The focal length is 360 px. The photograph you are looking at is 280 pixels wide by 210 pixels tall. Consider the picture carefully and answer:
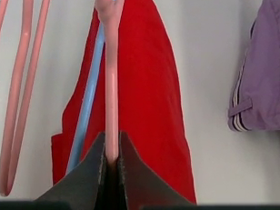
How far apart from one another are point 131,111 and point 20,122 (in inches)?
10.87

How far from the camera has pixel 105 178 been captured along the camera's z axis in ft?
0.315

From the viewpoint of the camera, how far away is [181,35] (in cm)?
58.1

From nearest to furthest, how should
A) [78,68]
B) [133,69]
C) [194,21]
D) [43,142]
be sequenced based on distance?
[133,69] < [43,142] < [78,68] < [194,21]

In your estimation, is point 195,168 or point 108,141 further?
point 195,168

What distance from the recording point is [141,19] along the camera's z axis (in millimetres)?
300

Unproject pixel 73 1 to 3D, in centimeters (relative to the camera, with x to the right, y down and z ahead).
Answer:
(-10.8, -17.0, 57.2)

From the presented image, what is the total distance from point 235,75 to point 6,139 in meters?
0.355

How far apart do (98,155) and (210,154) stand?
0.405 meters

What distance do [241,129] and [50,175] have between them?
0.270 m

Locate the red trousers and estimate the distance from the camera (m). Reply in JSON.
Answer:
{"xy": [146, 76], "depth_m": 0.265}

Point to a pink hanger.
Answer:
[109,58]

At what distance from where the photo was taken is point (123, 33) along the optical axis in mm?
285

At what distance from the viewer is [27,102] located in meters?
0.483

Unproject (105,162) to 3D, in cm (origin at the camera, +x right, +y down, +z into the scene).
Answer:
(-1.1, 1.8, 11.0)

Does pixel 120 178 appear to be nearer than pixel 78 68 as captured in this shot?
Yes

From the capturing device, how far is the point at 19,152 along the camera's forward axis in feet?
1.487

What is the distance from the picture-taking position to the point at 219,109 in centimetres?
53.5

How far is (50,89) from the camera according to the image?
1.635ft
